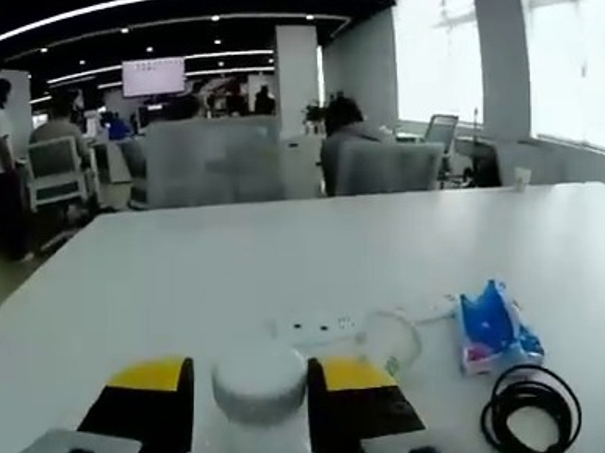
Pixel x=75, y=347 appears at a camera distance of 0.3 metres.
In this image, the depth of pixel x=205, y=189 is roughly 1.0 metres.
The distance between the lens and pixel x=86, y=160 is 2.6 metres.
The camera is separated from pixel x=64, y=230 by 2.8 metres.
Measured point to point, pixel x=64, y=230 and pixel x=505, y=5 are 5.1 metres apart.
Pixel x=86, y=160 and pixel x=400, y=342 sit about 3.2 metres from each other.
